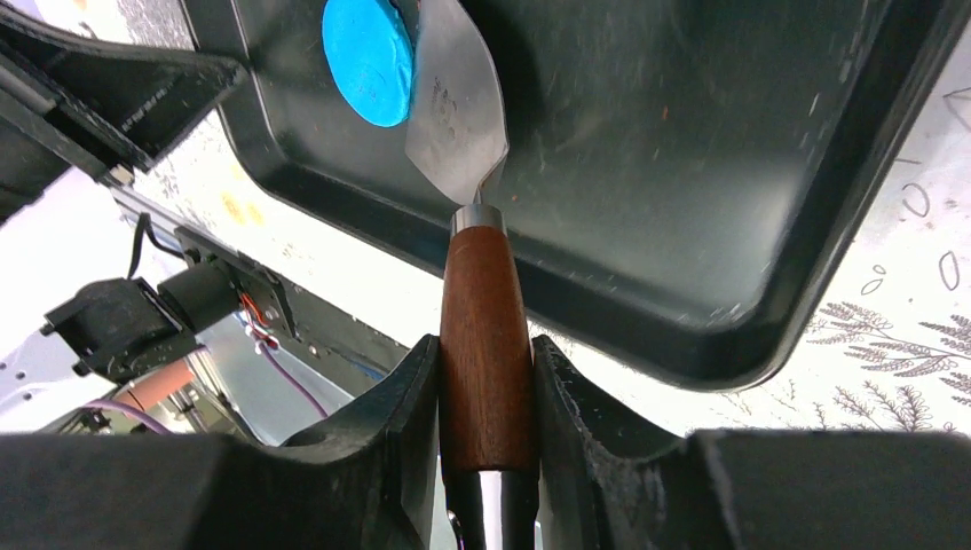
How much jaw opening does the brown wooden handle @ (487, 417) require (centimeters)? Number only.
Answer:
2.3
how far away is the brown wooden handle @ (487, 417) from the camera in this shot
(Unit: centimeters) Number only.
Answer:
11.3
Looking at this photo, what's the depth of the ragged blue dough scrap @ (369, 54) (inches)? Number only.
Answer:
9.2
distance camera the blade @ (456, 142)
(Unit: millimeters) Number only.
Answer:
222
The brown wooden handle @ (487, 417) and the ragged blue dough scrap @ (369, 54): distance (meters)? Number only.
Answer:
0.192
